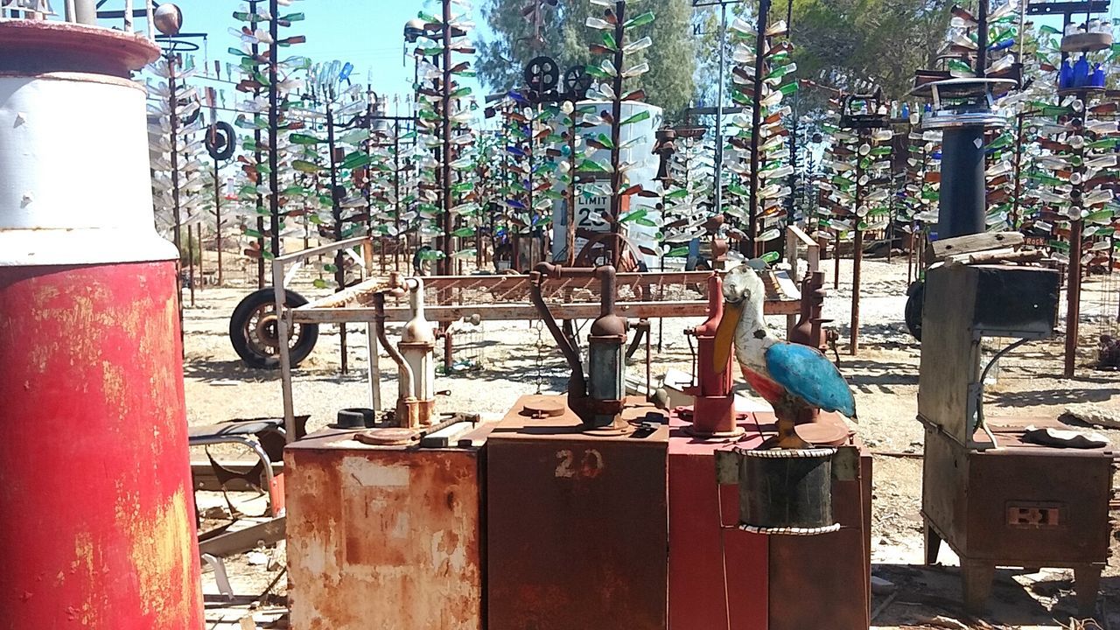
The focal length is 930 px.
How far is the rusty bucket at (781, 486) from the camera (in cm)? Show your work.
Opposite edges: (737, 494), (832, 494)
True size ≈ 29.2 cm
Size in the image = 832 - 737 = 95 px
Depth = focal length × true size / size in the image = 930 × 29.2 / 95 = 285.9 cm
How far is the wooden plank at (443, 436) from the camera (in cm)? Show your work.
Opposite edges: (420, 446), (472, 426)
True size ≈ 19.6 cm
Size in the image = √((472 - 420)² + (446 - 426)²) = 56 px
Depth = focal length × true size / size in the image = 930 × 19.6 / 56 = 325.5 cm
